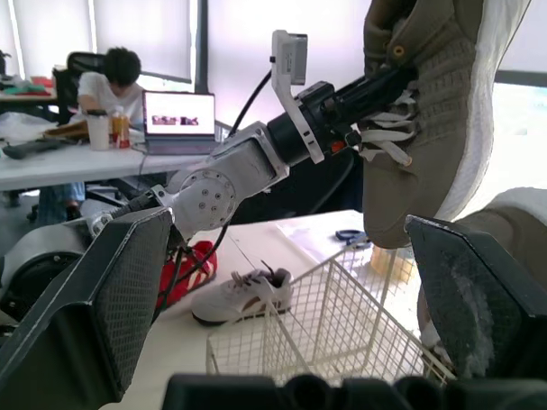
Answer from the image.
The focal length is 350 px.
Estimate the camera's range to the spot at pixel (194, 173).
Estimated at 0.303 meters.
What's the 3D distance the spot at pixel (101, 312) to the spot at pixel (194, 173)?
They're about 0.248 meters apart.
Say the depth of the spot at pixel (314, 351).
Depth: 0.460 meters.
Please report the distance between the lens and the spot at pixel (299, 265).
0.699 meters or so.
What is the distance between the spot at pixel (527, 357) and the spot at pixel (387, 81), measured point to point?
0.258 meters
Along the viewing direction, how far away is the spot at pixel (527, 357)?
The camera is 0.063 meters from the spot at pixel (527, 357).
